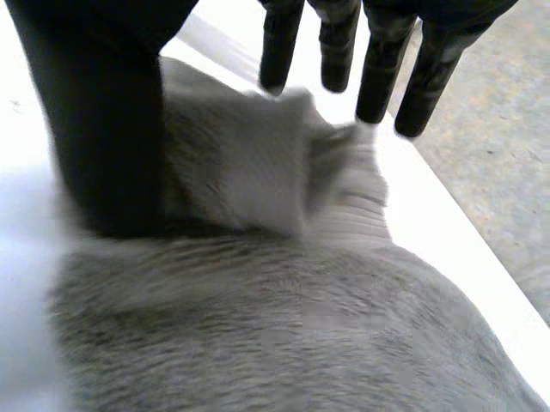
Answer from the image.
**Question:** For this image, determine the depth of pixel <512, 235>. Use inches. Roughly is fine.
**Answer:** 22 inches

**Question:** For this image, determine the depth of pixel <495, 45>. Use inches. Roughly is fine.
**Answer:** 26 inches

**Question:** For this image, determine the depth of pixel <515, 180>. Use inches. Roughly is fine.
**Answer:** 23 inches

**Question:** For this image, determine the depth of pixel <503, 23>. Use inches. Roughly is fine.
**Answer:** 25 inches

